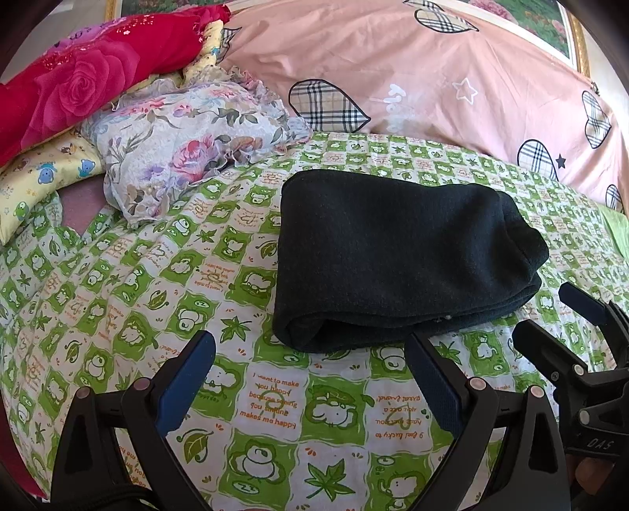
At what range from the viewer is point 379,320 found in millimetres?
133

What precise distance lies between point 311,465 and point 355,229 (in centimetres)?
15.1

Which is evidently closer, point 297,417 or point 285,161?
point 297,417

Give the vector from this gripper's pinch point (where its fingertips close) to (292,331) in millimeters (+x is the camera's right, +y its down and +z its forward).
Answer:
(-10, 4, 7)

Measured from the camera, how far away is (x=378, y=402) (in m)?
0.129

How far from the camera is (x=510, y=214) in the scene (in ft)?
0.568

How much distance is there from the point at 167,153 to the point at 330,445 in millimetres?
394

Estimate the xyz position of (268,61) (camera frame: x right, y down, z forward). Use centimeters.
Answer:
(-9.0, -44.1, 38.6)

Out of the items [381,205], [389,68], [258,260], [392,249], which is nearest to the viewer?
[392,249]

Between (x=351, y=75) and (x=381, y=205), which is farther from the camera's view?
(x=351, y=75)

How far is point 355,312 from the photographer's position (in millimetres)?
125

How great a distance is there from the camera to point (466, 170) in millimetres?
359

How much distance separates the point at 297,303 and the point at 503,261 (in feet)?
0.549

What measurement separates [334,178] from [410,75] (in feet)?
1.242

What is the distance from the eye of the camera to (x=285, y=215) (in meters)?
0.182

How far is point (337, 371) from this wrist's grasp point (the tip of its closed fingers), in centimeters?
4.2

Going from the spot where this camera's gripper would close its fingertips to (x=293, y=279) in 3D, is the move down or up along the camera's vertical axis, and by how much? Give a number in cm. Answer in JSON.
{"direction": "up", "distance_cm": 2.7}

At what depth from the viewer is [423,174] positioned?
13.63 inches

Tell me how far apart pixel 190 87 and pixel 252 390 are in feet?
1.658

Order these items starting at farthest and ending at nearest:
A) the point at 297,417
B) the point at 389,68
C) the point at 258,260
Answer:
the point at 389,68
the point at 258,260
the point at 297,417

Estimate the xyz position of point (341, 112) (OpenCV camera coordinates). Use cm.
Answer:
(6.5, -31.7, 43.0)

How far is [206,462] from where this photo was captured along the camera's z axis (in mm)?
94

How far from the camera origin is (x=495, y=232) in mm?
167

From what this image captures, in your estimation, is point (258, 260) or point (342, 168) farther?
point (342, 168)

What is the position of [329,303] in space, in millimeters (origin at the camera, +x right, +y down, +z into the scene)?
(10, 20, 125)

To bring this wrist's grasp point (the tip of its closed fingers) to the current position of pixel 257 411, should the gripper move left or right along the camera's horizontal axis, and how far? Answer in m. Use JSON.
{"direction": "left", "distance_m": 0.031}

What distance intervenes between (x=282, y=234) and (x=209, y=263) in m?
0.099
